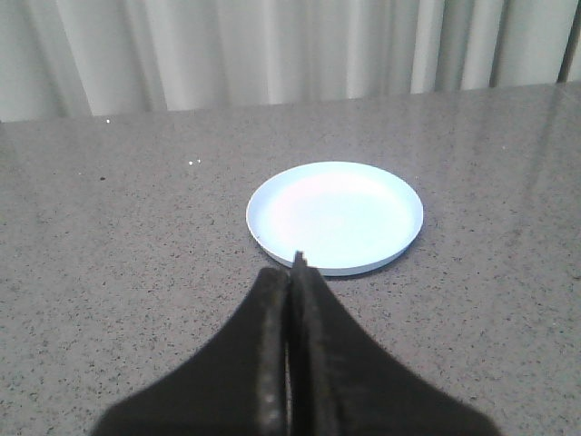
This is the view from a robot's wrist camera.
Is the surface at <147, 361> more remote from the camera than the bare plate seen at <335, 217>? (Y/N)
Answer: N
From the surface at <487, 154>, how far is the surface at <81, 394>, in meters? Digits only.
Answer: 0.511
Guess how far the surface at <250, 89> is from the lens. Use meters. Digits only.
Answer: 0.746
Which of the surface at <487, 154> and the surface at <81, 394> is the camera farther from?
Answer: surface at <487, 154>
